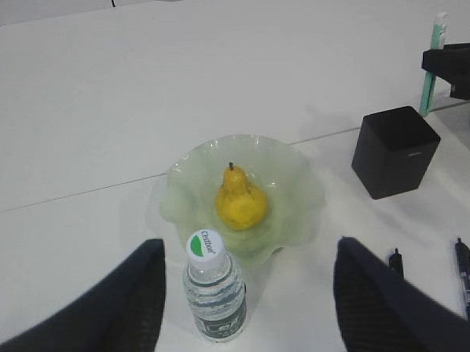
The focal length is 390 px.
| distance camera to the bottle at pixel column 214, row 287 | 13.6 inches |
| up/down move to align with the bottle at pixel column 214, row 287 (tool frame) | down 6.1 inches |
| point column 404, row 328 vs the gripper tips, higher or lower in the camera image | lower |
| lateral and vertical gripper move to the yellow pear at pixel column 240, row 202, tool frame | left 0.3 inches, down 6.0 inches |
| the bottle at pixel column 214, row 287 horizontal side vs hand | left |
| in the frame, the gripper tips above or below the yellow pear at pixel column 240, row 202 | below |
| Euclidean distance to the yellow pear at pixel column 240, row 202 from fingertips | 14.9 inches |
